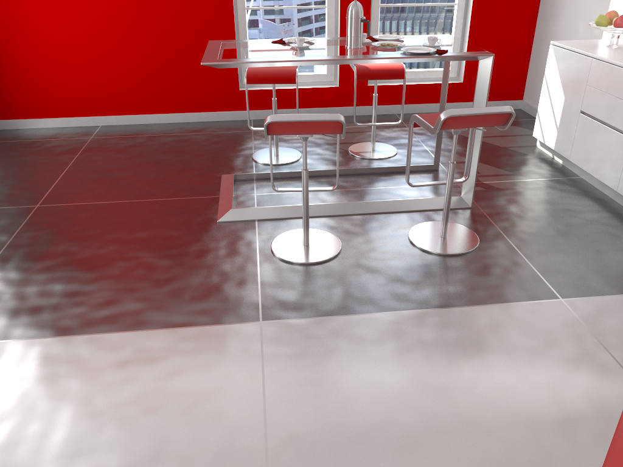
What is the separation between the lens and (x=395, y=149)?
465cm

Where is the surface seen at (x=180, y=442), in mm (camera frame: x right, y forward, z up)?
(-470, 1944, -753)

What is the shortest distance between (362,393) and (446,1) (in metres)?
4.46

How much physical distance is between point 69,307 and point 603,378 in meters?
2.45

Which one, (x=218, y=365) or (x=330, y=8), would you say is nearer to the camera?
(x=218, y=365)

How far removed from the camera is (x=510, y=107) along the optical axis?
106 inches

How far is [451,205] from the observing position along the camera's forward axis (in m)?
3.63

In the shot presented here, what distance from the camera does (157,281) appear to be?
2878 mm

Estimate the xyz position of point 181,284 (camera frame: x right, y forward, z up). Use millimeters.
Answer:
(-686, 2849, -268)

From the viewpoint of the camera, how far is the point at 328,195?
12.6 feet

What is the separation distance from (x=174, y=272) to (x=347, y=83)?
3.26 metres

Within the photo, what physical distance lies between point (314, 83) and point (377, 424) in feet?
13.8

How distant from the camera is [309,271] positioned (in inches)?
116

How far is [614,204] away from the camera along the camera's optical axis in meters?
3.67

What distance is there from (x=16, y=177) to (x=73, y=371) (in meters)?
2.54

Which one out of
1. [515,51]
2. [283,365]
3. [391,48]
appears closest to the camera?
[283,365]

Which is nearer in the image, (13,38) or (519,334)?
(519,334)

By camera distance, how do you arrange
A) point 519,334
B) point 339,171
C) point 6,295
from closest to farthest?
1. point 519,334
2. point 6,295
3. point 339,171

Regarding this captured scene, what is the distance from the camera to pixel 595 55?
12.3 ft

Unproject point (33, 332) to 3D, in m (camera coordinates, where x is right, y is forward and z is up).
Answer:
(-1.29, 2.50, -0.46)

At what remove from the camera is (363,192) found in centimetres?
388

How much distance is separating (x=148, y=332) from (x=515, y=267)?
76.8 inches

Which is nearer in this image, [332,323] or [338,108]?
[332,323]
